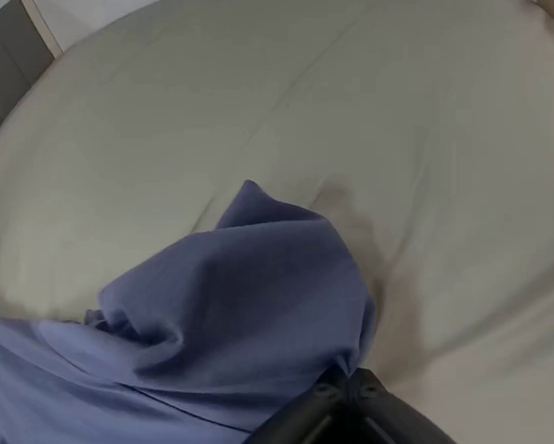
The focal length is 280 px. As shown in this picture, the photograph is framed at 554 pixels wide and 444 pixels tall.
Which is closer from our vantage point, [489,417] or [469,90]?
[489,417]

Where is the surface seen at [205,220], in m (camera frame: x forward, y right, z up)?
(0.152, -0.038, 0.001)

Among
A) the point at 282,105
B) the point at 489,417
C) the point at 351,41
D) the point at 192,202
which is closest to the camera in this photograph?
the point at 489,417

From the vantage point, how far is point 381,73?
0.190 meters

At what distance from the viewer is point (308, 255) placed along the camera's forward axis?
11.5cm

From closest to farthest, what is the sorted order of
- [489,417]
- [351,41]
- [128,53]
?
[489,417] < [351,41] < [128,53]

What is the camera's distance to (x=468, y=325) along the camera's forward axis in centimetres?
9.4

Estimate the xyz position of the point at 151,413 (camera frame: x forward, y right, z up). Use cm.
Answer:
(10.7, -6.4, -8.5)

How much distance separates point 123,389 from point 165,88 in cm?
24.4

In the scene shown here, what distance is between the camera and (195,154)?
18.2 centimetres

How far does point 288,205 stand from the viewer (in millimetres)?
136

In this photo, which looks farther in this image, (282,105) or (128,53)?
(128,53)

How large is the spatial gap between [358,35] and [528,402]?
1.005 feet

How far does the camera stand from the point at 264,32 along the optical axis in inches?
10.57

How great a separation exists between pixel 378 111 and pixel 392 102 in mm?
15

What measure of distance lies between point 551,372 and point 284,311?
0.411ft

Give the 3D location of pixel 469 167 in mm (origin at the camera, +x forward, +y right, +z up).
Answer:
(132, 105, 34)

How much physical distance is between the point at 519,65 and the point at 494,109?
0.112 m

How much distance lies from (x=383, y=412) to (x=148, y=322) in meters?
0.102

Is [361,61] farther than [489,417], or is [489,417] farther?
[361,61]

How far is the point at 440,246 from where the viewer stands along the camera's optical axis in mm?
114

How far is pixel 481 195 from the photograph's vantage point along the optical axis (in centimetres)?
12.2

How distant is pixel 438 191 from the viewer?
129 millimetres
